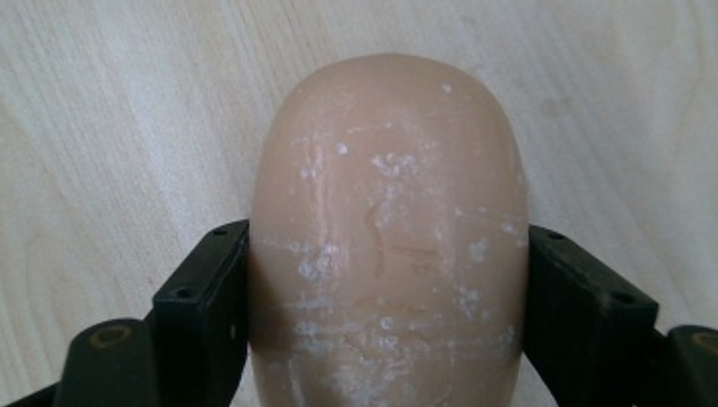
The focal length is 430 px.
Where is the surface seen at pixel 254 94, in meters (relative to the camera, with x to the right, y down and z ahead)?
(-0.029, -0.030, 0.119)

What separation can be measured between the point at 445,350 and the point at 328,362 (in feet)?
0.066

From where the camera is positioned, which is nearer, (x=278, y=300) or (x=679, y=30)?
(x=278, y=300)

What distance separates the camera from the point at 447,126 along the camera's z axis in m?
0.076

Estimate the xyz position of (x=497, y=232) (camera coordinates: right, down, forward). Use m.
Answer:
(0.024, 0.005, 0.078)

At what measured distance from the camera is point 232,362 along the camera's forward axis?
0.075 metres

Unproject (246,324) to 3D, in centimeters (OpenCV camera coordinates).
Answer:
(-2.2, 2.4, 8.3)

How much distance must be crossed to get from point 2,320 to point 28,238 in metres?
0.024

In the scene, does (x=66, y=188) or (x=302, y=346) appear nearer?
(x=302, y=346)

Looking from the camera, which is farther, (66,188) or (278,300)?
(66,188)

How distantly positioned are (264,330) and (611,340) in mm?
57

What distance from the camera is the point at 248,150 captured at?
0.387 feet

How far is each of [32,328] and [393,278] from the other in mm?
107

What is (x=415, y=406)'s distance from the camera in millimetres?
71

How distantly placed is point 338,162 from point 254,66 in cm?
6.0

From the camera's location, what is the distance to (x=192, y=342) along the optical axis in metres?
0.064

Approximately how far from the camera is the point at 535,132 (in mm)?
121

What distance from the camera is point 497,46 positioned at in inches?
4.79

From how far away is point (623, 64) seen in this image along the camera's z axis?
0.401ft

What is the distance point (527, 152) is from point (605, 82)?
29mm

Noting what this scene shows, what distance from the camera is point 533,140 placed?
121 mm
